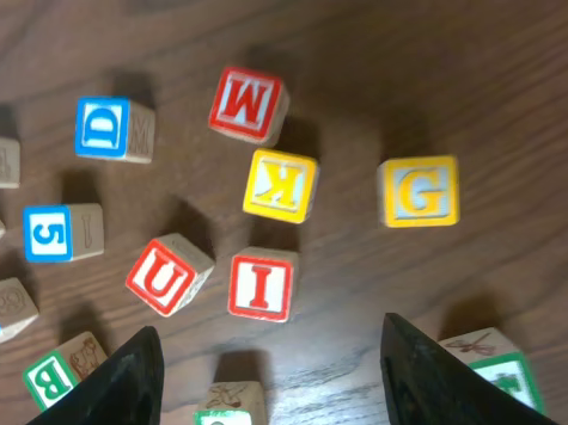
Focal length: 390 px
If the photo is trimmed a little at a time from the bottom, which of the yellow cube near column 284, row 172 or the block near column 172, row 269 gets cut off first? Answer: The block.
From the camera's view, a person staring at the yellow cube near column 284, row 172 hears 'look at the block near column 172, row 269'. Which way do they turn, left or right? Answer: Left.
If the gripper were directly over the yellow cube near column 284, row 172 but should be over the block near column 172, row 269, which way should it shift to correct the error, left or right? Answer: Left.
